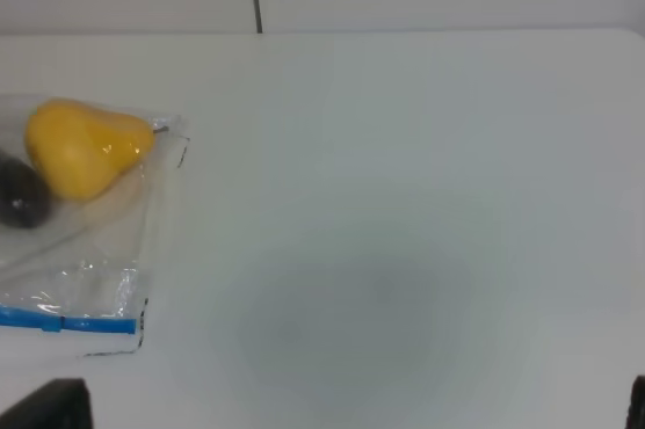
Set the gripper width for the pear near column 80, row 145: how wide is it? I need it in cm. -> 7.5 centimetres
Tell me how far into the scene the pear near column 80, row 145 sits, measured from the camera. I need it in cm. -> 46.4 centimetres
